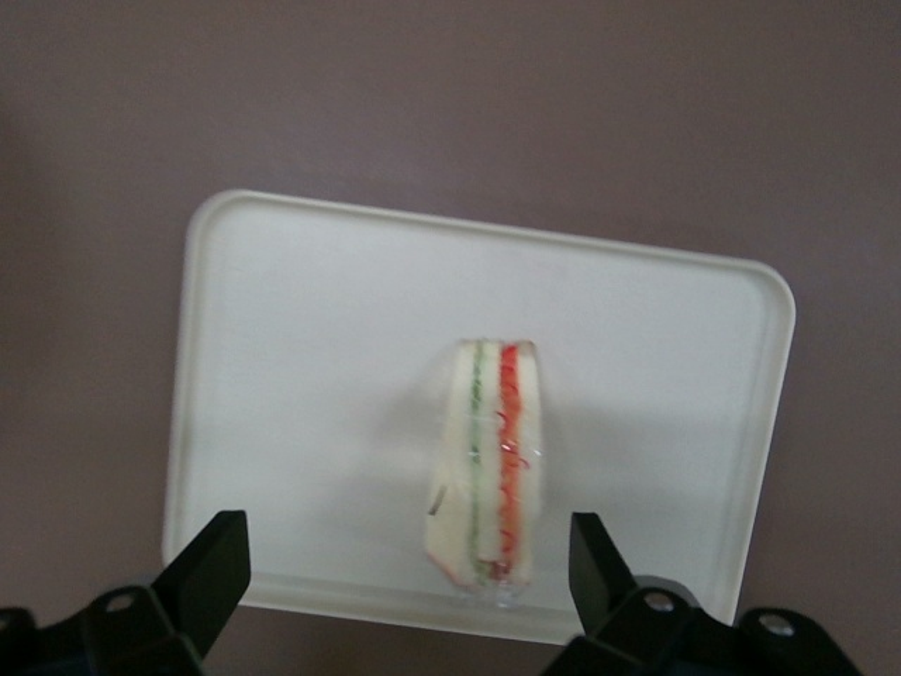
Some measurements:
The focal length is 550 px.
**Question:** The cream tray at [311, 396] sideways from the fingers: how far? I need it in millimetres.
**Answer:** Left: 79mm.

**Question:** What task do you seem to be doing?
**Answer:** Handling a sandwich on a tray

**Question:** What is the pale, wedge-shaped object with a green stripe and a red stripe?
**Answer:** It is a sandwich in clear wrapping.

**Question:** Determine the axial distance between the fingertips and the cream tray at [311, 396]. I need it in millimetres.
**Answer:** 191mm.

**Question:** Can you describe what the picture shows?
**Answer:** A wrapped sandwich with green and red filling lies on a white rectangular tray on a brownish surface, with two black gripper fingers at the bottom of the view.

